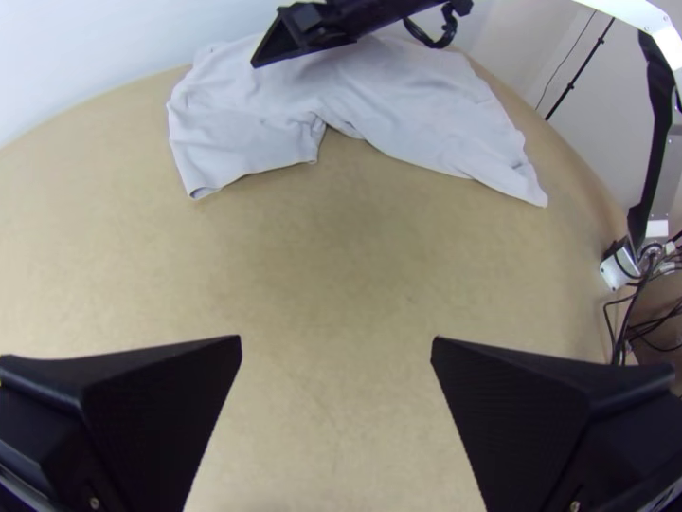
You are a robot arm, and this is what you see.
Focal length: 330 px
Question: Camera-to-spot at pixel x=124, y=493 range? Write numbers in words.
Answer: four centimetres

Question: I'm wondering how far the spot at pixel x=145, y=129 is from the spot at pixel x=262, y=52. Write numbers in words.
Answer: twenty centimetres

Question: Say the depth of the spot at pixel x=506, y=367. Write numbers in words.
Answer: seven centimetres

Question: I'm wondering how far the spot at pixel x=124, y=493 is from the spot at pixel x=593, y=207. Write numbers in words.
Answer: seventy-five centimetres

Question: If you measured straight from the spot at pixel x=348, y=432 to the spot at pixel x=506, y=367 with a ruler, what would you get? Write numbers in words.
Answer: twenty-one centimetres

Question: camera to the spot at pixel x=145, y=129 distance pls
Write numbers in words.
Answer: thirty-five centimetres

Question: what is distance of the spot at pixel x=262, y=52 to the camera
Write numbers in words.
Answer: twenty-six centimetres

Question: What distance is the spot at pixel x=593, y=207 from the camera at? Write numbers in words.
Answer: fifty-two centimetres

